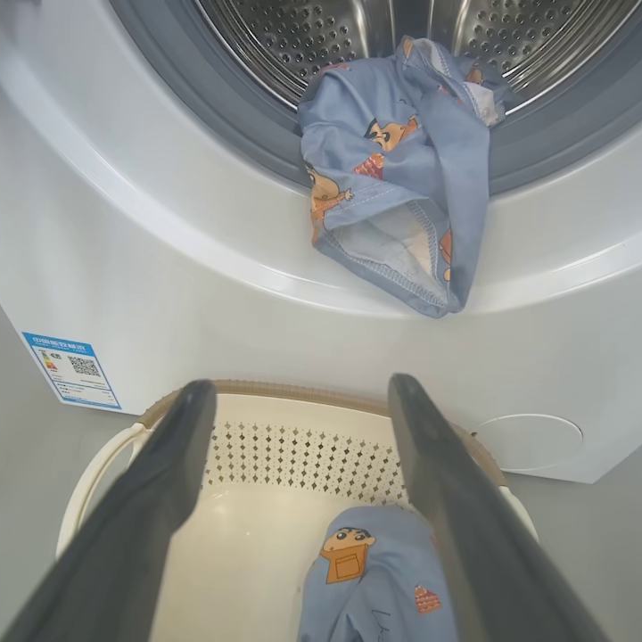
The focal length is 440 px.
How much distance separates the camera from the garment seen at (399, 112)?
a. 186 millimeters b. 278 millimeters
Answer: b. 278 millimeters
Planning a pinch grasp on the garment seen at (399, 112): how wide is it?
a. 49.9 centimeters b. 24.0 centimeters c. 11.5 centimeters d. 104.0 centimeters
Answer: c. 11.5 centimeters
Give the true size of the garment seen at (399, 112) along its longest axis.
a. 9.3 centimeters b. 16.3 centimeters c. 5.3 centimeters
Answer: b. 16.3 centimeters
